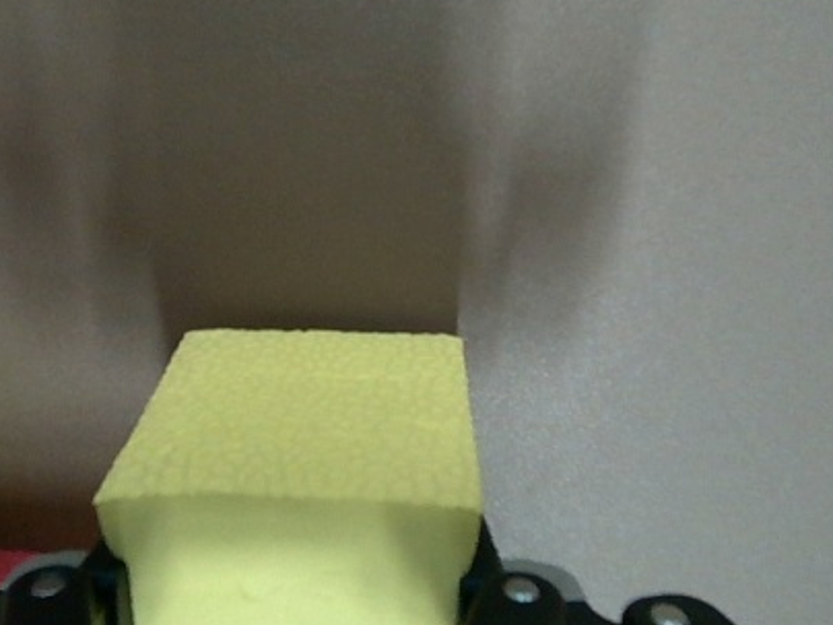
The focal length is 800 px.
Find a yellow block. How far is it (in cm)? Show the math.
Position in the image: (291, 496)
Edge pixels: (104, 529), (477, 529)
Apparent size = 477 − 104 = 373 px
True size ≈ 5.5 cm
Distance from the camera = focal length × true size / apparent size = 800 × 5.5 / 373 = 11.8 cm
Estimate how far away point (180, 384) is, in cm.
14.7
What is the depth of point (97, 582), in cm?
12.2
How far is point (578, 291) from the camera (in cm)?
17.0
